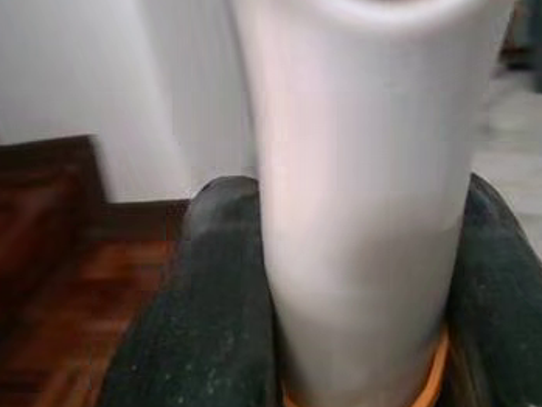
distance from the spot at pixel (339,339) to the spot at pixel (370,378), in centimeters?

about 0.6 cm

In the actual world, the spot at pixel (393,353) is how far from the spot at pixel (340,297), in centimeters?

about 1.0 cm

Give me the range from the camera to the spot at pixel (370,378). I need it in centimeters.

about 6.7 cm

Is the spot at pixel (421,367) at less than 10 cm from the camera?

yes

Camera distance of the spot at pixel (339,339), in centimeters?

about 6.5 cm

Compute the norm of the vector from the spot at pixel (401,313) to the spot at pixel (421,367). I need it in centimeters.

about 1.0 cm

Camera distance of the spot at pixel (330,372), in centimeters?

about 6.7 cm

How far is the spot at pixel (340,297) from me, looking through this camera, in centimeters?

about 6.2 cm

